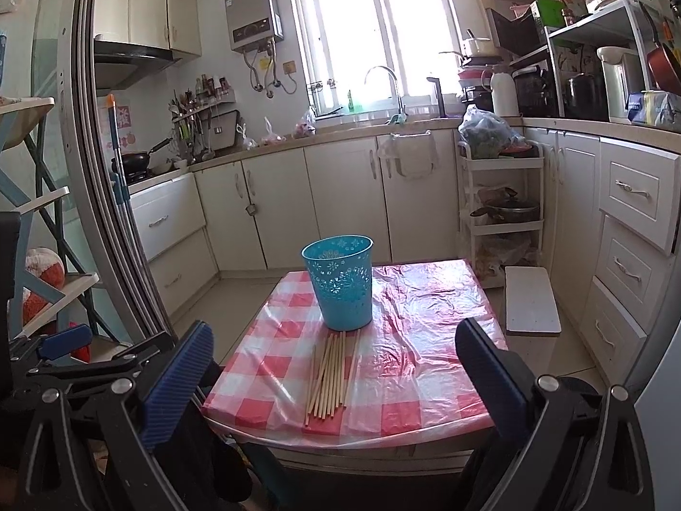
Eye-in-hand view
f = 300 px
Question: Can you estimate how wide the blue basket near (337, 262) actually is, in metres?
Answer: 0.108 m.

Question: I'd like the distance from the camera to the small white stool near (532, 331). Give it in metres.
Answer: 0.628 m.

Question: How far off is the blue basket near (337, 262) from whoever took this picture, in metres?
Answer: 0.501 m.

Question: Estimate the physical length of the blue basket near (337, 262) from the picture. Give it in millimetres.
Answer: 193 mm.

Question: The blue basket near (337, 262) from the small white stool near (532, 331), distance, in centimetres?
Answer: 57.0 cm.

